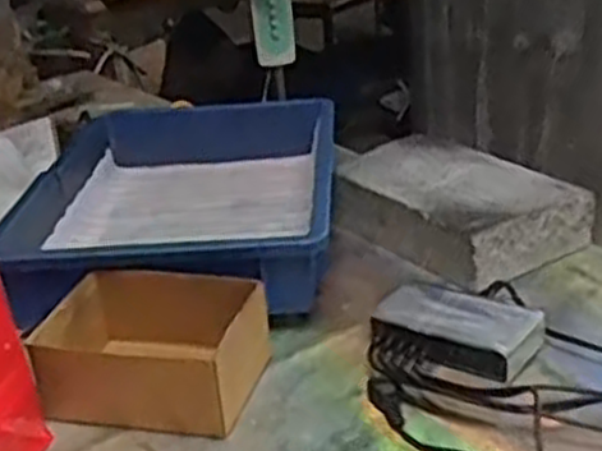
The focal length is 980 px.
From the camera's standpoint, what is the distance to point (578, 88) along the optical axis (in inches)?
67.72

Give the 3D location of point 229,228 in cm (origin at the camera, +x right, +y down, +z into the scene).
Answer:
(-7.1, 0.3, 98.0)

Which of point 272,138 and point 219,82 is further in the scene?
point 219,82

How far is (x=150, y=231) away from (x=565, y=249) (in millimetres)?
398

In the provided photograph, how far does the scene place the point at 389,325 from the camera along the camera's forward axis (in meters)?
0.772

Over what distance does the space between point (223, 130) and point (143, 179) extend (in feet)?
0.344

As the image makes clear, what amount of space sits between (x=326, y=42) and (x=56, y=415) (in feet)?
6.412

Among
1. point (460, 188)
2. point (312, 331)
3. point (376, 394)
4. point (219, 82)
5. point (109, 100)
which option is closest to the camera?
point (376, 394)

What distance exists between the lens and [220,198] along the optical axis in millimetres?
1048

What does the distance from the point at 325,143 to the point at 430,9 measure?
793 millimetres

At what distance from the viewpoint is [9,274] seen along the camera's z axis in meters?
0.797

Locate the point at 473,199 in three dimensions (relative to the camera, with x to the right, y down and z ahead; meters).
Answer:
(0.160, -0.024, 0.897)

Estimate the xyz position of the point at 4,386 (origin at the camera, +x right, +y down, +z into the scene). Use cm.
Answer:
(-19.5, 10.6, 65.4)

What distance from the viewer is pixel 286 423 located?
708mm

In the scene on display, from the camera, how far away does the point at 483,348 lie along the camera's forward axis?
2.406 ft

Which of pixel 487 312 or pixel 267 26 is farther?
pixel 267 26

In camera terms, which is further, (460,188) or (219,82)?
(219,82)

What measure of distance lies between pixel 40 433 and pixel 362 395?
0.763ft

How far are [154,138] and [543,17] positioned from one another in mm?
790

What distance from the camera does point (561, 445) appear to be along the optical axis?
644 millimetres

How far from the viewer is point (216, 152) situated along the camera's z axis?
1130 mm

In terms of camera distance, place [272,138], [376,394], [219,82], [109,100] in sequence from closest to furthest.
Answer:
[376,394]
[272,138]
[109,100]
[219,82]

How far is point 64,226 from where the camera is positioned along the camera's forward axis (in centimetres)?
96.7
